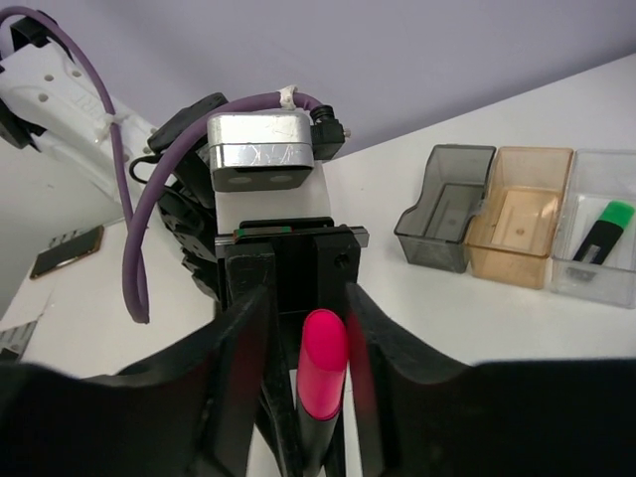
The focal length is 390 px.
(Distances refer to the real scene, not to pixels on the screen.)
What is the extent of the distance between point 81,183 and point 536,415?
2.919 feet

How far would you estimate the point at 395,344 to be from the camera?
0.283ft

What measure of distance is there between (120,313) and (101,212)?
290 mm

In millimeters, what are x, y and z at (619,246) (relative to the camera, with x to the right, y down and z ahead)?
(318, 6, 412)

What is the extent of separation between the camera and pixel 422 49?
590mm

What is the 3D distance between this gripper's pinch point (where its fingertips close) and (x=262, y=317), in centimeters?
3.1

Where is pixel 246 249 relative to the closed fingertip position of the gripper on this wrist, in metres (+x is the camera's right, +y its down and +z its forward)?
(-0.028, -0.015, 0.029)

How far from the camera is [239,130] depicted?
0.149 meters

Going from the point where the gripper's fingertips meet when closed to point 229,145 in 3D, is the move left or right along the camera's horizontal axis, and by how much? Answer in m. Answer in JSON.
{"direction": "left", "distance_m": 0.029}

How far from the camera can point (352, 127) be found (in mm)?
681

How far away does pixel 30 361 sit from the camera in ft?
2.119

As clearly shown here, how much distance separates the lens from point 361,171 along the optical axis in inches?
25.43

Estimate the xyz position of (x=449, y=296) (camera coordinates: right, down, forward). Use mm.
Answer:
(149, 63, 450)

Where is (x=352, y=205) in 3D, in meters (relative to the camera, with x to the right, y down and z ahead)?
(0.050, -0.056, 0.603)

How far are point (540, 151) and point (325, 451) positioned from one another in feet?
1.423

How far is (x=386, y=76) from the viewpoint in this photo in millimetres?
617

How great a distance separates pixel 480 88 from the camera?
640mm

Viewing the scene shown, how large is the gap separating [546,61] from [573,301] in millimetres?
419

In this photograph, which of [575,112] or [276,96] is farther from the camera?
[575,112]

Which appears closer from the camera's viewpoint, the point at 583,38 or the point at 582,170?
the point at 582,170

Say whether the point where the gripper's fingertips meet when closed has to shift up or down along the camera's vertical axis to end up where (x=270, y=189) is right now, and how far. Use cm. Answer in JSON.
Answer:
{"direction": "up", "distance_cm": 4.4}

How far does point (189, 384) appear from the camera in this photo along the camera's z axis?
0.199ft

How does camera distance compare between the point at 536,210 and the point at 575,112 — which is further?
the point at 575,112

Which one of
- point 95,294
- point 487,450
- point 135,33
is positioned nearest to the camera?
point 487,450

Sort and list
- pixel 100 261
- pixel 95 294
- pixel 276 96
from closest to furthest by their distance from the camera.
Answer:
pixel 276 96 → pixel 95 294 → pixel 100 261

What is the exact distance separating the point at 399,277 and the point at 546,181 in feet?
0.711

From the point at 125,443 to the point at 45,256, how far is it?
0.980m
